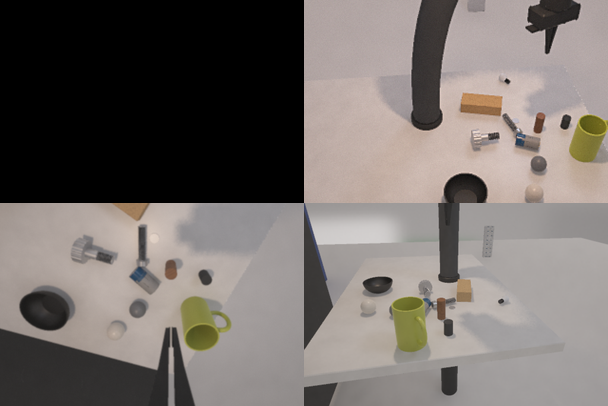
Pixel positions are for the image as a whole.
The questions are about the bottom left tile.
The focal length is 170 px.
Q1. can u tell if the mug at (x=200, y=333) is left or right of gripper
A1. right

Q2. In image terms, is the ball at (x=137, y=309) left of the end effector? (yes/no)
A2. yes

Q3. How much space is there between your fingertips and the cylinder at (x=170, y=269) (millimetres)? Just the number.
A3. 189

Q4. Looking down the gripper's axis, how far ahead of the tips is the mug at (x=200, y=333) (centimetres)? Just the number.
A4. 19.7

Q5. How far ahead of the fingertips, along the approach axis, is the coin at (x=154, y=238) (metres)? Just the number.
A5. 0.243

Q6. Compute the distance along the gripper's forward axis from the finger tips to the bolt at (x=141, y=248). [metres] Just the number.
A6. 0.227

